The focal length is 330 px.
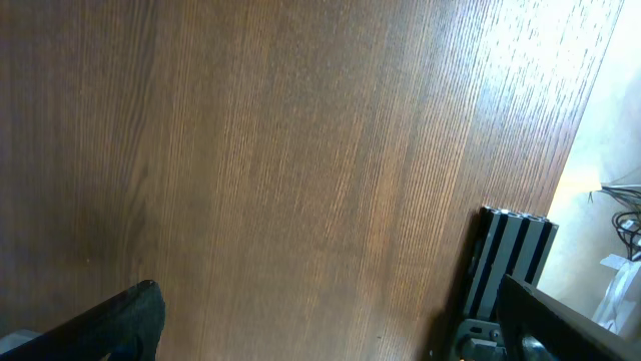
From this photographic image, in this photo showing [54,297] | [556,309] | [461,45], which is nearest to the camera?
[556,309]

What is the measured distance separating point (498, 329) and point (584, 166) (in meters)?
0.168

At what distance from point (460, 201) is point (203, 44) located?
0.898ft

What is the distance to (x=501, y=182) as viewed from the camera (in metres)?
0.300

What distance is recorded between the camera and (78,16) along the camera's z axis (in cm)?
28.5

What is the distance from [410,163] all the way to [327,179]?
0.078 metres

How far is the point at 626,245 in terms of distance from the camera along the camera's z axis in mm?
307

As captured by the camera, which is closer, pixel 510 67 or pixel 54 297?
pixel 510 67

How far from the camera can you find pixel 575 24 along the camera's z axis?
26.9 cm

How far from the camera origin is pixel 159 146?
0.307 metres

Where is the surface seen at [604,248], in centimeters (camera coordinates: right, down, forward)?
(27.5, 6.6, 30.9)

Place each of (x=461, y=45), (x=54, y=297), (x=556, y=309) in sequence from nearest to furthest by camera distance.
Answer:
(x=556, y=309)
(x=461, y=45)
(x=54, y=297)

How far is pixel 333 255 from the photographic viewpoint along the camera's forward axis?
324 millimetres

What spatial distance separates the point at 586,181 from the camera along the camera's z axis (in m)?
0.296

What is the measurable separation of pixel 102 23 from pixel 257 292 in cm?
29.0

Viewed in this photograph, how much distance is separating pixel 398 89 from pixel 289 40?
0.104 meters

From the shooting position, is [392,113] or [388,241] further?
[388,241]

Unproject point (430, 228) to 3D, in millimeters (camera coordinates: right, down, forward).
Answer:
(109, 47, 313)

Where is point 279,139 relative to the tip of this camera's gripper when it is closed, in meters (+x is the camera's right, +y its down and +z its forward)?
(-0.035, -0.071, 0.206)

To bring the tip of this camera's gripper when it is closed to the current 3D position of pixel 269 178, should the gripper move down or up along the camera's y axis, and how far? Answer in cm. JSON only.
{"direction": "up", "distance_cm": 3.5}

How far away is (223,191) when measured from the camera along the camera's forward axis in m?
0.314

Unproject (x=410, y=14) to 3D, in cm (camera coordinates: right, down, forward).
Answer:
(7.8, -13.9, 27.3)

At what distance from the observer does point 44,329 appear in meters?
0.359

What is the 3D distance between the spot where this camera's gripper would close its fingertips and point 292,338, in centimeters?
28.7

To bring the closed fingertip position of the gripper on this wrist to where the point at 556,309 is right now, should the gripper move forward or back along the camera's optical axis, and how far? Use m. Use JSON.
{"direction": "back", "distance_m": 0.024}

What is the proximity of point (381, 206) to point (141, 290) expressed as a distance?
24.9 cm
